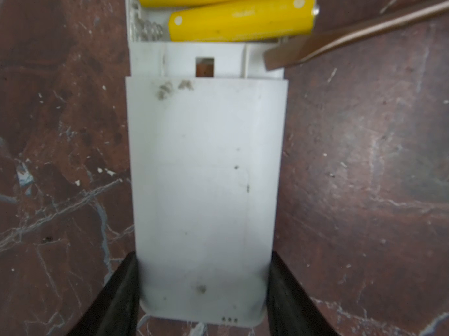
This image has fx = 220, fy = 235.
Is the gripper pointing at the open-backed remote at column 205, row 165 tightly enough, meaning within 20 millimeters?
no

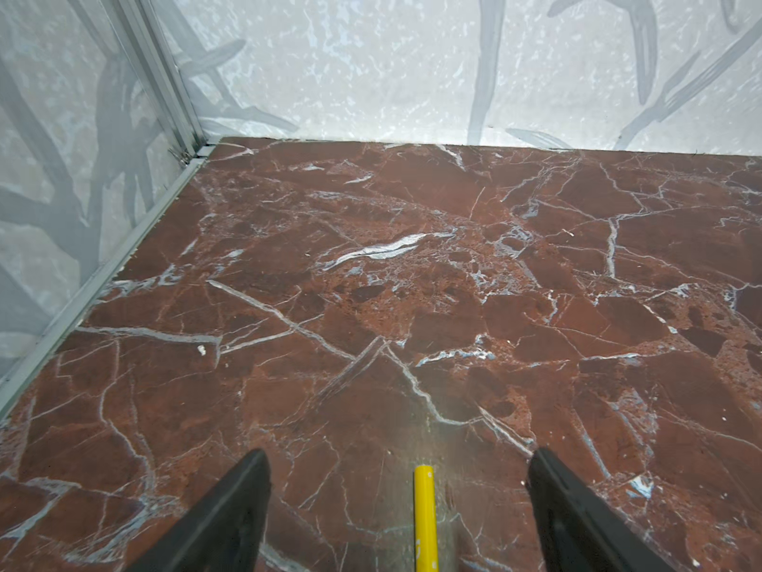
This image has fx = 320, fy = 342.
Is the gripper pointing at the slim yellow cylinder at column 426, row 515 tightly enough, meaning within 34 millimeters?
no

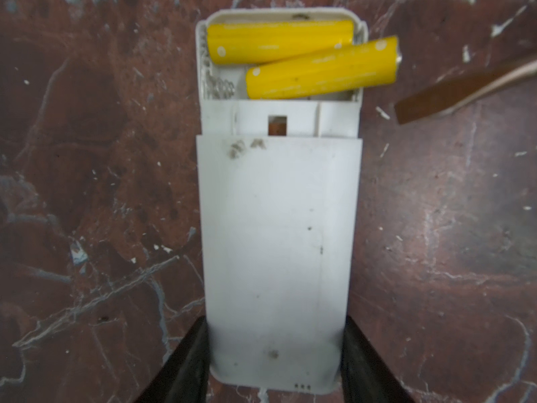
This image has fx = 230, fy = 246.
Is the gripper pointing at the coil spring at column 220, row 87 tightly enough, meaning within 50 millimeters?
no

